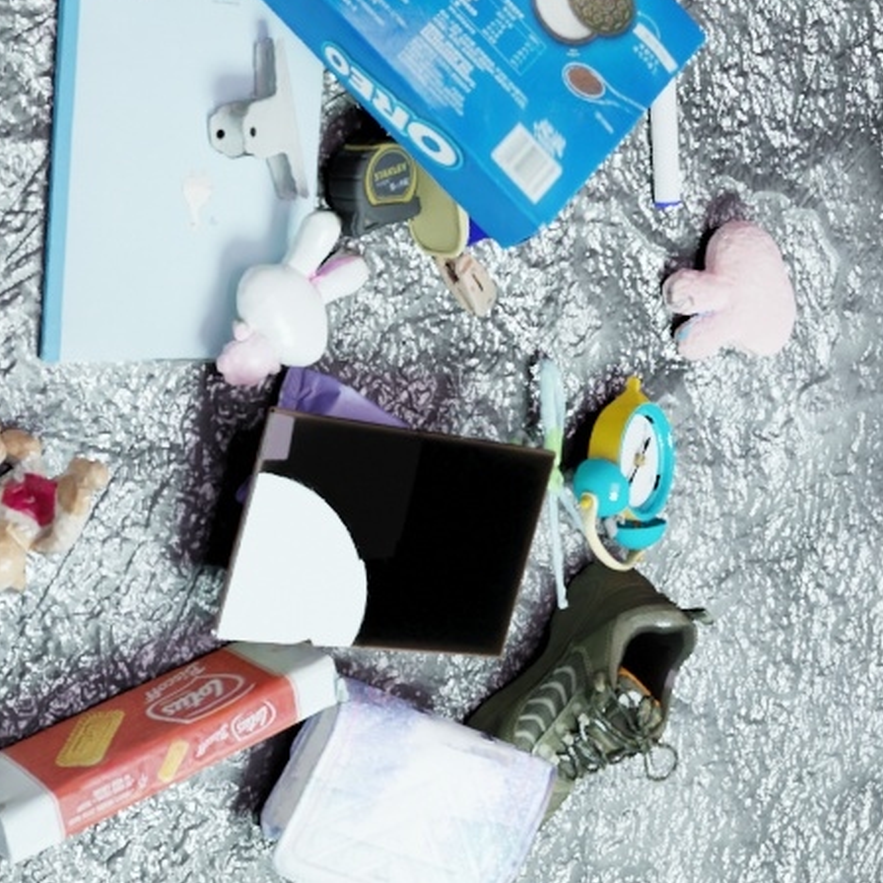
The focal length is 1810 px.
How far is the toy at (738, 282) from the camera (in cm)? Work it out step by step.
Edges: (738, 218), (738, 352)
Physical size ~ 10.0 cm
Apparent size = 352 - 218 = 134 px
Distance from the camera = focal length * physical size / apparent size = 1810 * 10.0 / 134 = 135.1 cm
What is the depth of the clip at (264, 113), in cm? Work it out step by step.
Edges: (266, 36), (298, 197)
Physical size ~ 10.0 cm
Apparent size = sqrt((298 - 266)**2 + (197 - 36)**2) = 164 px
Distance from the camera = focal length * physical size / apparent size = 1810 * 10.0 / 164 = 110.4 cm
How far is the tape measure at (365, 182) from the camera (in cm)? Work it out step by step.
Edges: (323, 186), (418, 186)
Physical size ~ 6.0 cm
Apparent size = 418 - 323 = 95 px
Distance from the camera = focal length * physical size / apparent size = 1810 * 6.0 / 95 = 114.3 cm
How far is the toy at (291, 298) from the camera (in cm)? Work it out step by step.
Edges: (337, 214), (236, 387)
Physical size ~ 12.2 cm
Apparent size = sqrt((337 - 236)**2 + (387 - 214)**2) = 200 px
Distance from the camera = focal length * physical size / apparent size = 1810 * 12.2 / 200 = 110.4 cm
